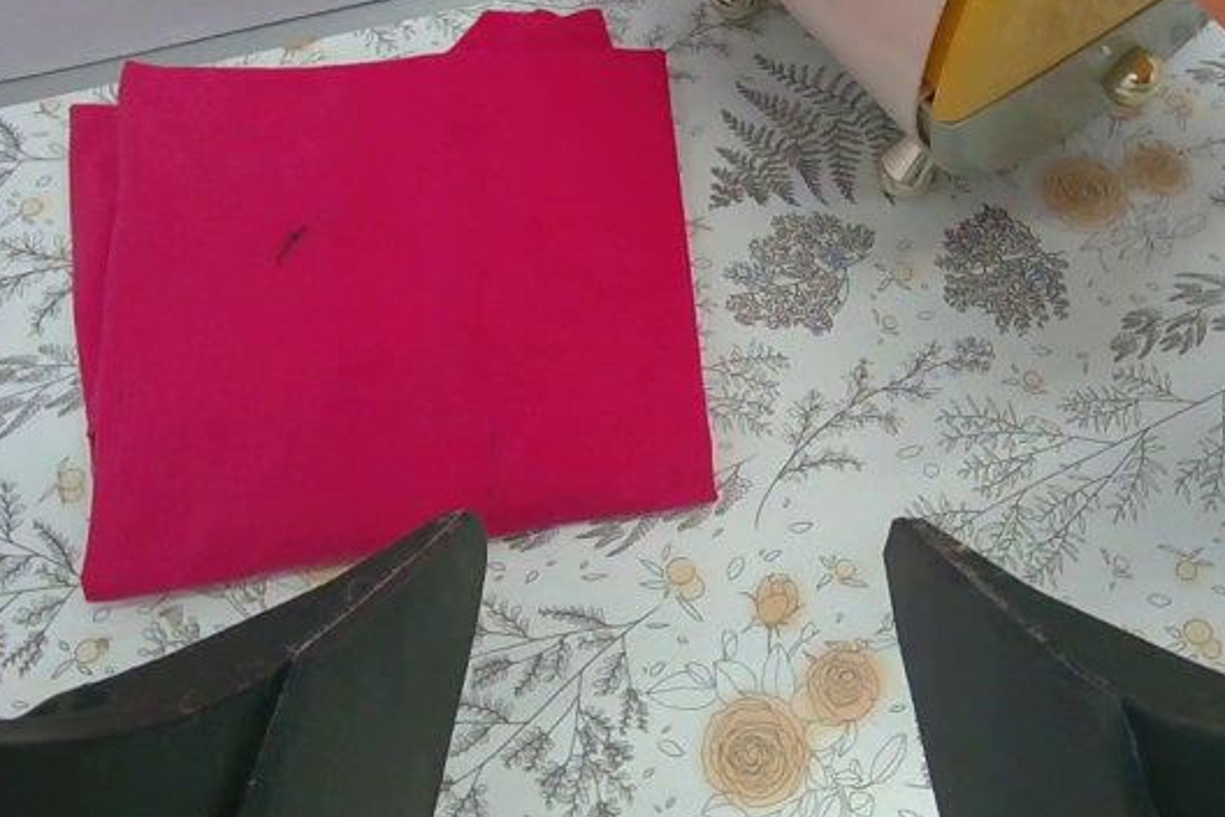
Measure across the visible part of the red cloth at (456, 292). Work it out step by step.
Physical size ≈ 25.1 cm
Endpoints: (82, 336), (688, 265)
Size in pixels = √((688 − 82)² + (336 − 265)²) = 610 px
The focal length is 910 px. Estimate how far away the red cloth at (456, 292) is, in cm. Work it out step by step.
Depth = focal length × physical size ÷ size in pixels = 910 × 25.1 ÷ 610 = 37.4 cm
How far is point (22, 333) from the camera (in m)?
0.377
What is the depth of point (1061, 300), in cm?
39.7
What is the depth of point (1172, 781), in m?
0.063
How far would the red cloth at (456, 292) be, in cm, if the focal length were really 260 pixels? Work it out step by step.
Depth = focal length × physical size ÷ size in pixels = 260 × 25.1 ÷ 610 = 10.7 cm
